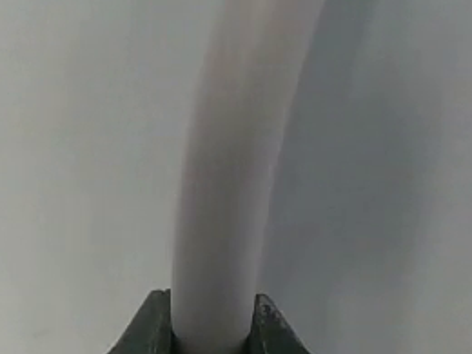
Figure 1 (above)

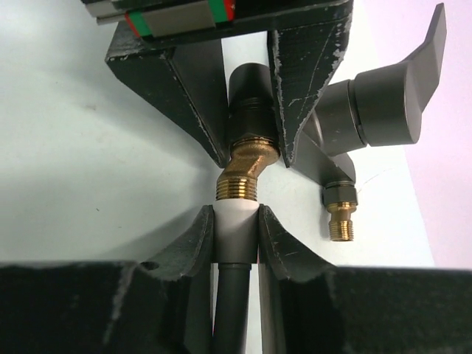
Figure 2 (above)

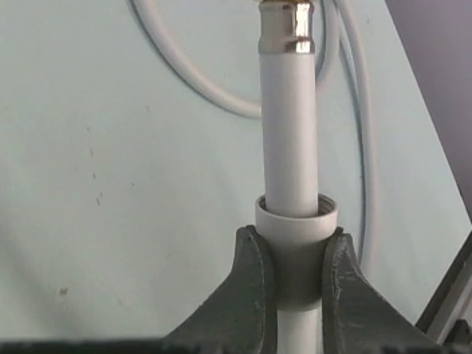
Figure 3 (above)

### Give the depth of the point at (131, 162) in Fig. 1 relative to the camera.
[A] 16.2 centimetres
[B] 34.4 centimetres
A

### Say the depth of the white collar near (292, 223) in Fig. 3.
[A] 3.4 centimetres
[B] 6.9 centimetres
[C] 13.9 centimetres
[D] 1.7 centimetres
C

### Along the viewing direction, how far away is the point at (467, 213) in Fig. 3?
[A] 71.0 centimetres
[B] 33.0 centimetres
A

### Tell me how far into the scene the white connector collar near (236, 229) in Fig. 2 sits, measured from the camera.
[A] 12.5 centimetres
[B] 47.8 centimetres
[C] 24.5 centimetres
A

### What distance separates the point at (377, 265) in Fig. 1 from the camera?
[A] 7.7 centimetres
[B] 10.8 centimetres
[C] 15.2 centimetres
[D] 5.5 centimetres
C

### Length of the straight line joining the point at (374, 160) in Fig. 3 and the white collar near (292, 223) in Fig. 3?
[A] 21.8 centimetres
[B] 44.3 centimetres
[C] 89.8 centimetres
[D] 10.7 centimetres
B

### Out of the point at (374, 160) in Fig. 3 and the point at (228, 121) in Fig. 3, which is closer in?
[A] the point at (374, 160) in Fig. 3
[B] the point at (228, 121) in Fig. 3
B

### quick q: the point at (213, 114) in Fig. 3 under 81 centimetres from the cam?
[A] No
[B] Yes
B

